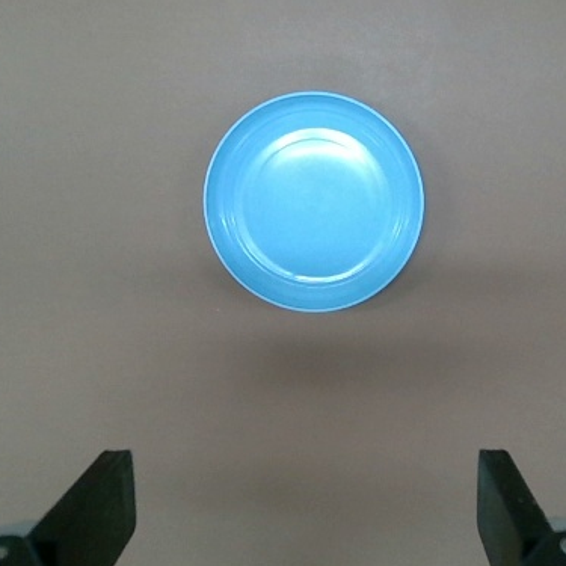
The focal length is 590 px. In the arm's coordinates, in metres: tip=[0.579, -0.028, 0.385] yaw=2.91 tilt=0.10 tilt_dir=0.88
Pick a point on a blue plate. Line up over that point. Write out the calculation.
Blue plate: at (314, 186)
Where the gripper would land: (350, 237)
Error right in the image: about -0.032 m
Error up in the image: about 0.047 m
Image right, in the arm's axes = (cos(yaw), sin(yaw)) = (cos(2.91), sin(2.91)) = (-0.973, 0.230)
Image up, in the arm's axes = (-sin(yaw), cos(yaw)) = (-0.230, -0.973)
Move = error right * image right + error up * image up = -0.032 * (-0.973, 0.230) + 0.047 * (-0.230, -0.973) = (0.020, -0.053) m
Target = tip + move = (0.579, -0.028) + (0.020, -0.053) = (0.599, -0.081) m
Distance to move = sqrt(0.020^2 + (-0.053)^2) = 0.057 m
Lined up before moving (within 0.02 m)? 0.057 >= 0.02, so no
